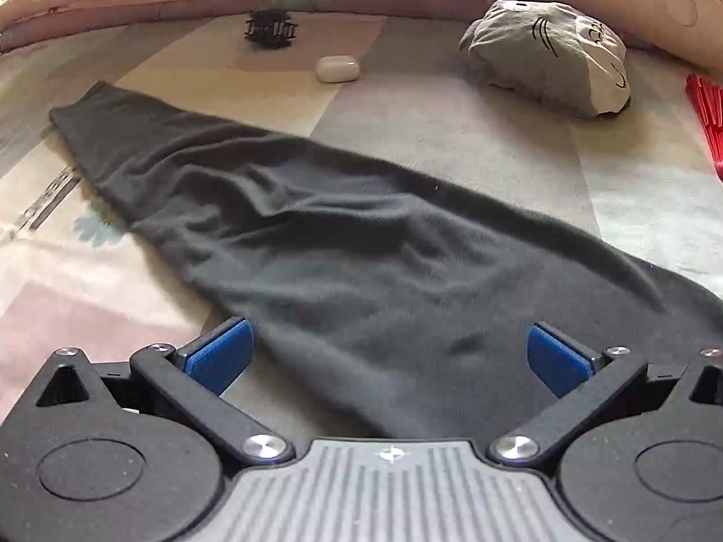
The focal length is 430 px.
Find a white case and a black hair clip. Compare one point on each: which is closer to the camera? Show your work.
White case: pixel (338, 67), depth ≈ 45.9 cm
Black hair clip: pixel (270, 30), depth ≈ 55.7 cm
Comparison: 45.9 < 55.7
Closer: white case
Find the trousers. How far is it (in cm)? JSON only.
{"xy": [349, 255], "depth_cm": 26.2}
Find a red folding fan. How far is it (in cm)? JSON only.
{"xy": [722, 124], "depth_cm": 41.6}
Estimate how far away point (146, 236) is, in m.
0.276
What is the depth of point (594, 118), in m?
0.423
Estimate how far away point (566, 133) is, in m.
0.393
